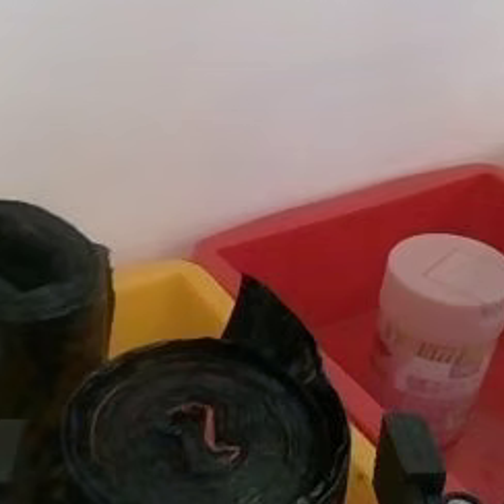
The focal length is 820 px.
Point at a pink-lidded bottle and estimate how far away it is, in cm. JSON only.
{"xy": [445, 294], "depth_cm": 30.2}
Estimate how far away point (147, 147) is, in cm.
33.8
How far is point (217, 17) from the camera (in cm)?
31.9
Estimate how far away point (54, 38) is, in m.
0.293
